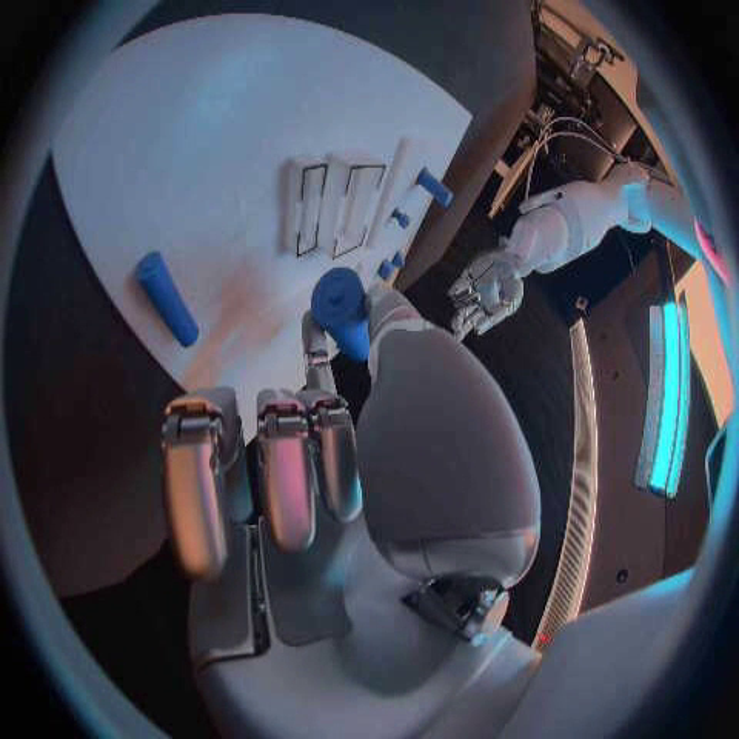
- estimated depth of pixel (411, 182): 0.198 metres
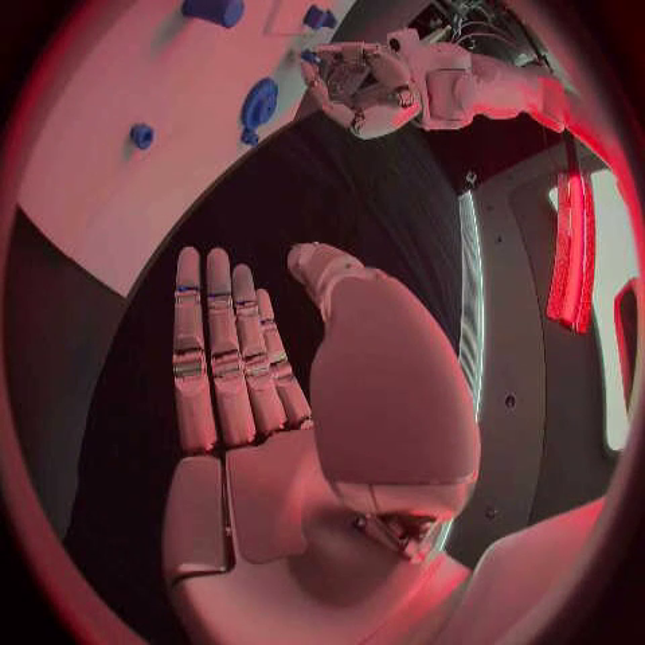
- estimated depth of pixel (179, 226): 0.180 metres
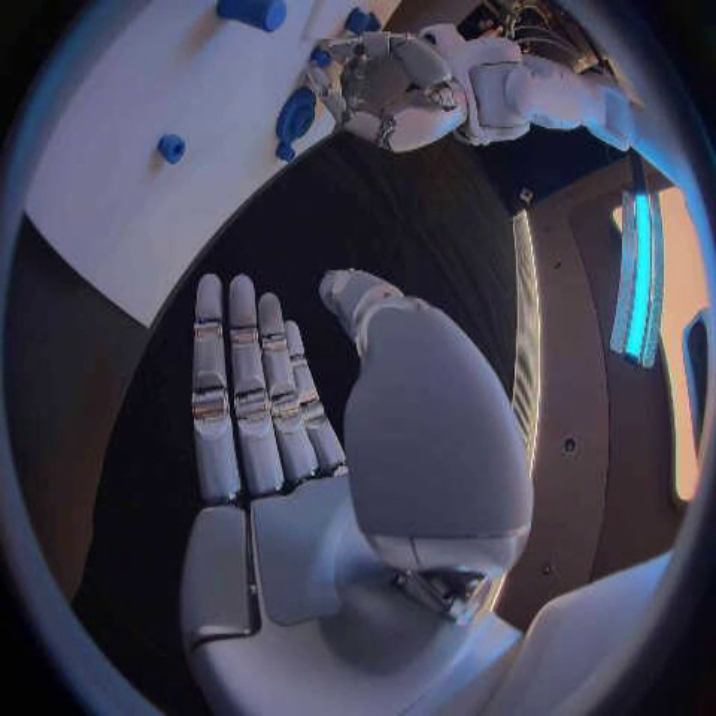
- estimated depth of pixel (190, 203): 0.121 metres
